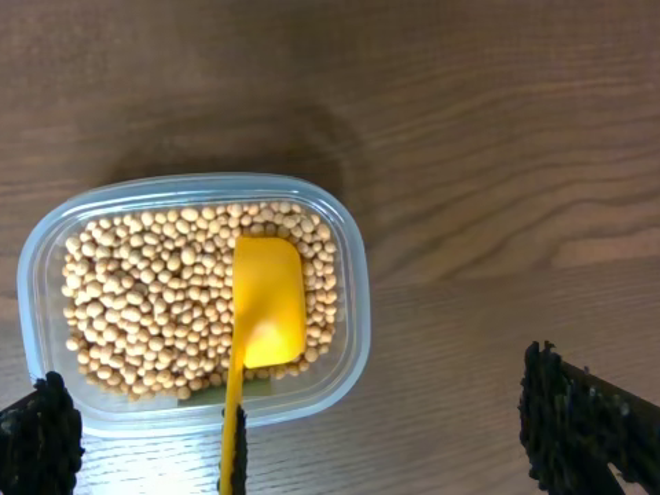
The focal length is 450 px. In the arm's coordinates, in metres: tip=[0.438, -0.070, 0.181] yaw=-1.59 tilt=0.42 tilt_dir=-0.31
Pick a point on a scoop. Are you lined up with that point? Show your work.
Scoop: pixel (267, 303)
Going straight down, the gripper lands at: (253, 314)
Gap right in the image ≈ 0.006 m
Gap up in the image ≈ 0.005 m
Image right, in the arm's axes = (cos(yaw), sin(yaw)) = (cos(-1.59), sin(-1.59)) = (-0.019, -1.000)
Image up, in the arm's axes = (-sin(yaw), cos(yaw)) = (1.000, -0.019)
Move = gap right × image right + gap up × image up = 0.006 × (-0.019, -1.000) + 0.005 × (1.000, -0.019) = (0.005, -0.006) m
Goal = tip + move = (0.438, -0.070) + (0.005, -0.006) = (0.443, -0.076) m
Length of the move = √(0.005² + (-0.006)²) = 0.008 m
Lined up (within 0.02 m)? 0.008 < 0.02, so yes
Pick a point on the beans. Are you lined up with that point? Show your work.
Beans: pixel (151, 303)
Going straight down, the gripper lands at: (253, 314)
Gap right in the image ≈ -0.049 m
Gap up in the image ≈ 0.003 m
Image right, in the arm's axes = (cos(yaw), sin(yaw)) = (cos(-1.59), sin(-1.59)) = (-0.019, -1.000)
Image up, in the arm's axes = (-sin(yaw), cos(yaw)) = (1.000, -0.019)
Move = gap right × image right + gap up × image up = -0.049 × (-0.019, -1.000) + 0.003 × (1.000, -0.019) = (0.004, 0.049) m
Goal = tip + move = (0.438, -0.070) + (0.004, 0.049) = (0.442, -0.021) m
Length of the move = √(0.004² + 0.049²) = 0.049 m
Lined up (within 0.02 m)? 0.049 ≥ 0.02, so no
